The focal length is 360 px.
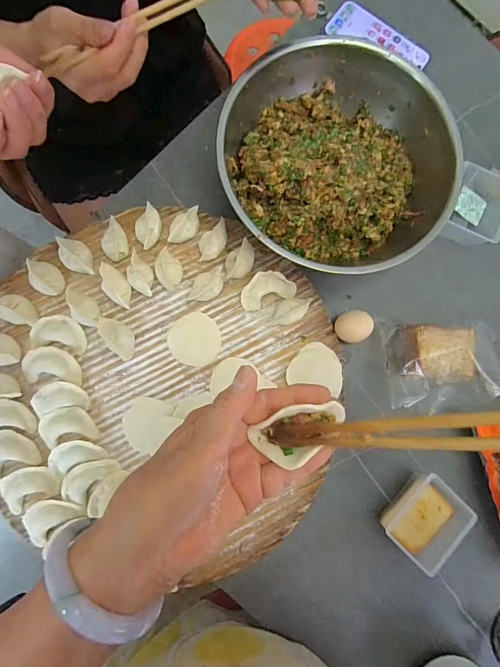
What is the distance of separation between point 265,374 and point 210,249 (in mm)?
163

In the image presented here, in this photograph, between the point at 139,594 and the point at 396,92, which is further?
the point at 396,92

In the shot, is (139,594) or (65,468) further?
(65,468)

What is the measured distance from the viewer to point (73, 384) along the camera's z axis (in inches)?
16.00

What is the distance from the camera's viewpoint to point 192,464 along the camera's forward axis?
18.3cm

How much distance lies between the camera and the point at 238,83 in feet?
1.282

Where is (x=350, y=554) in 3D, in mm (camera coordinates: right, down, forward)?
(121, 269, 433)

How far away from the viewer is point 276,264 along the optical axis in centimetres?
44.7

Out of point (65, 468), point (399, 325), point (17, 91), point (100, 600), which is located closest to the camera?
point (100, 600)

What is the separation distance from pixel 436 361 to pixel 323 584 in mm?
299

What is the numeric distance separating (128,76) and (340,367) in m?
0.376

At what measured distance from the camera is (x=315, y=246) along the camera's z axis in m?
0.457

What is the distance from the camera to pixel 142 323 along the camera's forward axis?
16.85 inches

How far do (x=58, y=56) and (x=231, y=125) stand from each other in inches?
6.82

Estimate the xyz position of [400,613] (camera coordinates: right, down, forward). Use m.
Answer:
(0.182, 0.339, 0.432)

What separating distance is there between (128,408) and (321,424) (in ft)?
0.887

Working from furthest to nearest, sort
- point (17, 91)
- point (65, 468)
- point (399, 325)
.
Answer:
point (399, 325) > point (65, 468) > point (17, 91)

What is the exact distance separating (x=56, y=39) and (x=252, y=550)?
547 mm

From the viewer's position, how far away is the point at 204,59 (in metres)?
0.730

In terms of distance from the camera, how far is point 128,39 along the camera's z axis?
0.309 meters

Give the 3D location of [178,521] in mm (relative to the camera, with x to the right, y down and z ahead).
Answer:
(-36, 95, 180)

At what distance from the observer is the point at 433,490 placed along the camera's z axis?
0.430m

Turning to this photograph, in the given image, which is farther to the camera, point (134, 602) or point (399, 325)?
point (399, 325)
